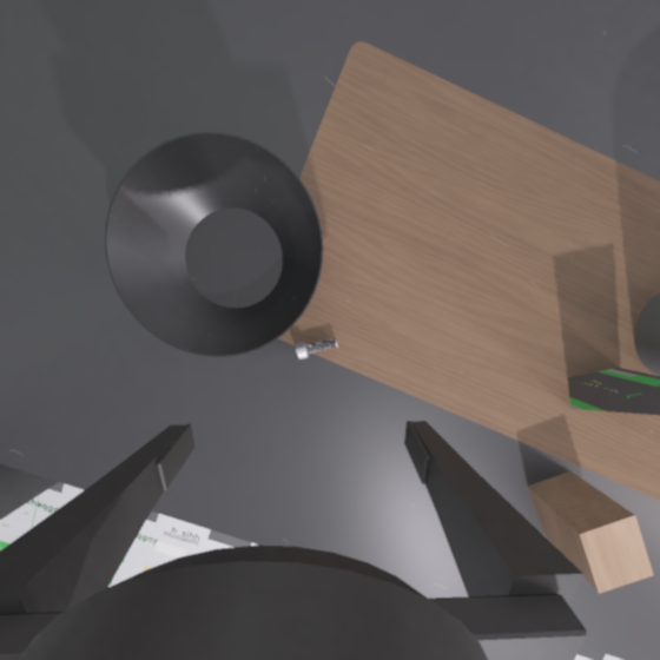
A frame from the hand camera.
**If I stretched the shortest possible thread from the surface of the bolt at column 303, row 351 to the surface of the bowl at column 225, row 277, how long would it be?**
2.7 cm

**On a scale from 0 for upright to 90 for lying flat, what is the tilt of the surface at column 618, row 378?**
0°

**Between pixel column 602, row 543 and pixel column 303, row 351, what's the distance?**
23.2 cm

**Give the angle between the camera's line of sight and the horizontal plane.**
84°

